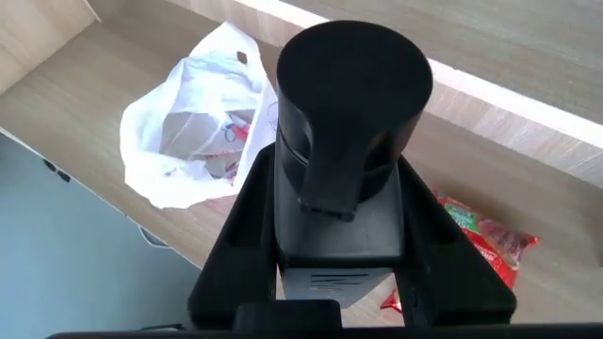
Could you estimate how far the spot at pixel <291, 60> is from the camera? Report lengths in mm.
73 mm
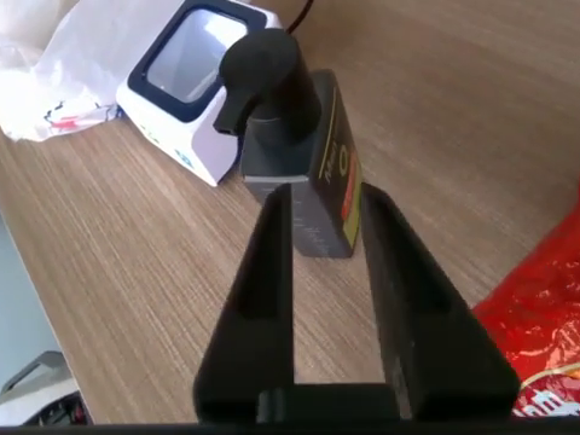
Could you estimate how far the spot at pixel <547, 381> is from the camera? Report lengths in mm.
137 mm
